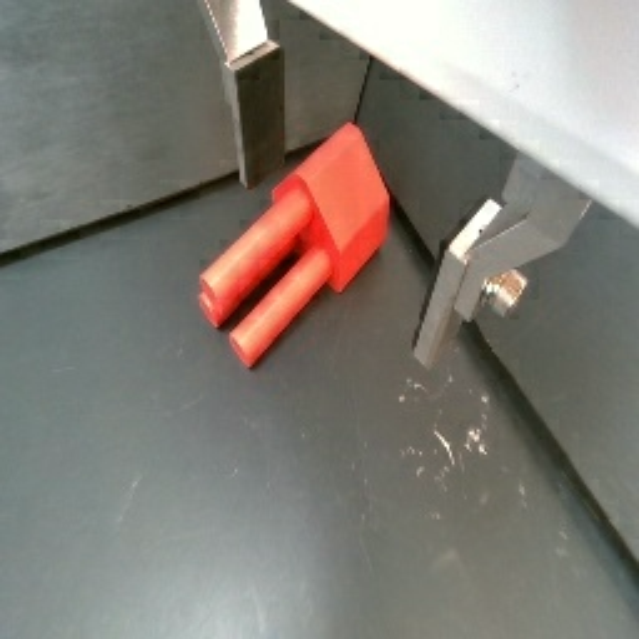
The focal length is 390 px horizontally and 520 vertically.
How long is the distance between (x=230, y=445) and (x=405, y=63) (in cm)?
14.2

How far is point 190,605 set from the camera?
0.149 metres

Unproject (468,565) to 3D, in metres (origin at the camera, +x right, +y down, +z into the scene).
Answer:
(0.063, 0.073, 0.156)

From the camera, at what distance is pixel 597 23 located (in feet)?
0.176

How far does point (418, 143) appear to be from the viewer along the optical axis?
0.241m

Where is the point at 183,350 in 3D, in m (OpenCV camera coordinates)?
(-0.067, 0.011, 0.203)

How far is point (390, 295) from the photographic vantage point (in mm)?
221

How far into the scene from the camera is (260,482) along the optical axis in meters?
0.171

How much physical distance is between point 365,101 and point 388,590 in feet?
0.761

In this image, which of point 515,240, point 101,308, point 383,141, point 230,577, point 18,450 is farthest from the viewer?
point 383,141

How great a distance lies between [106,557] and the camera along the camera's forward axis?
0.156 m

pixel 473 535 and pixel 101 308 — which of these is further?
pixel 101 308

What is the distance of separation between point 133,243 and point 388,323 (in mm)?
158

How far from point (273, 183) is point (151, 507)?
0.558 ft

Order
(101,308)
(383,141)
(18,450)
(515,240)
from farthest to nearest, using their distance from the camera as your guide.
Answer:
(383,141) > (101,308) > (18,450) > (515,240)

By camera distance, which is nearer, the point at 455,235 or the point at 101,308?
the point at 455,235

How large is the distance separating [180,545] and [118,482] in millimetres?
37

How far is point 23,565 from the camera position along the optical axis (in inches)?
6.11

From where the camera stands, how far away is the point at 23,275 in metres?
0.226

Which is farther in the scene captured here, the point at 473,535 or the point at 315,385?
the point at 315,385

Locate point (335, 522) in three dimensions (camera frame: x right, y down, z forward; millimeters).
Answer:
(10, 63, 164)

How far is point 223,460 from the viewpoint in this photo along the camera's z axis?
0.577 ft

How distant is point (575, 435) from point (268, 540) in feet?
0.439
